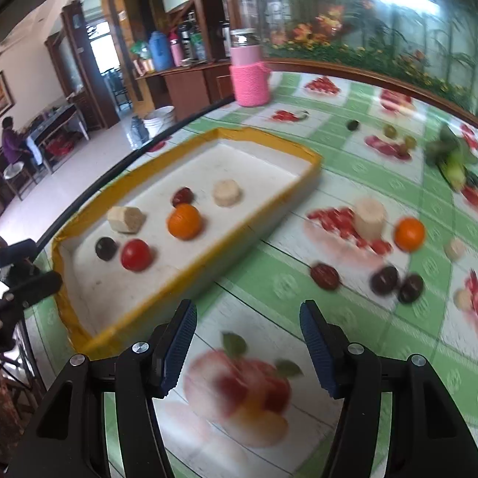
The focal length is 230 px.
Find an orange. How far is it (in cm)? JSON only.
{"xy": [185, 221], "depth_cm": 21.0}
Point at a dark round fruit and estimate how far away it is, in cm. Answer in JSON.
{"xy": [105, 248], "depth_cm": 21.8}
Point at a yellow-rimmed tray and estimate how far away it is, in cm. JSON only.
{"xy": [109, 307], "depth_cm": 18.9}
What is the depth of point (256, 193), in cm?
25.6
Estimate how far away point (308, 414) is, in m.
0.124
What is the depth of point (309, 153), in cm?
22.6
